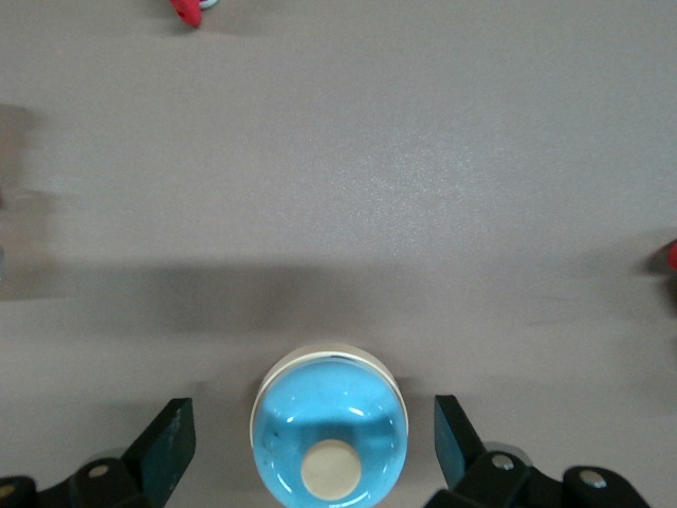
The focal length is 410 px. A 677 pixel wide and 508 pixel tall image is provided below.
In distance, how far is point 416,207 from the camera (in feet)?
0.565

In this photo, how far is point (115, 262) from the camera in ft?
0.550

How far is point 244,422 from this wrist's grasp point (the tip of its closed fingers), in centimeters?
3.3

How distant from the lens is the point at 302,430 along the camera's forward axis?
140 mm

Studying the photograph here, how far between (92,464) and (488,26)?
0.206m

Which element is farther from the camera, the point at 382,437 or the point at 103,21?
the point at 103,21

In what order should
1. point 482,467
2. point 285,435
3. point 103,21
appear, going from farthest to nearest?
point 103,21 > point 285,435 > point 482,467

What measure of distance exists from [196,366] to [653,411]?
0.659ft

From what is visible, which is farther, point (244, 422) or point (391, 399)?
point (244, 422)

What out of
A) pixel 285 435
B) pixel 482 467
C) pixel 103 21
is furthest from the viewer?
pixel 103 21

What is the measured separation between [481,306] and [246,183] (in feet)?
0.367

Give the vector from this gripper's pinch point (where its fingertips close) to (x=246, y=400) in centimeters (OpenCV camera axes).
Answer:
(-2.9, 0.2, 0.9)

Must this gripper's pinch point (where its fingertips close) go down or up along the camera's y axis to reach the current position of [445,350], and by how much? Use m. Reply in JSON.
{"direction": "up", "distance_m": 0.019}

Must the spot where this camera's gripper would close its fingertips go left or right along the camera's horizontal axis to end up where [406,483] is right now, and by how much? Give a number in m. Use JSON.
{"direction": "right", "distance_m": 0.040}

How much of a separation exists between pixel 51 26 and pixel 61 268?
0.318 feet

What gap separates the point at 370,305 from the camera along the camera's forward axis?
173 mm

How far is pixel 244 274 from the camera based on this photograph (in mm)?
170

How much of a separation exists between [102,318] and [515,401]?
17.9 cm

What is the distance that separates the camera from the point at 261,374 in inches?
6.79

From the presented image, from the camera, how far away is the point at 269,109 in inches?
6.62

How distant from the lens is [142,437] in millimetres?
120

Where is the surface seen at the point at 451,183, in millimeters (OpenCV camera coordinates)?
(47, -30, 172)

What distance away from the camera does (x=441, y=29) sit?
17.0 cm

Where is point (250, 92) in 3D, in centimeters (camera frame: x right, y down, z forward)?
(-3.7, -6.7, 16.7)

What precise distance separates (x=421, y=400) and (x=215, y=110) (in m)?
0.150

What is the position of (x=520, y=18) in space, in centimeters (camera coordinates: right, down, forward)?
(7.6, -10.0, 17.1)

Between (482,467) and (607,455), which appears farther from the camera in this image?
(607,455)
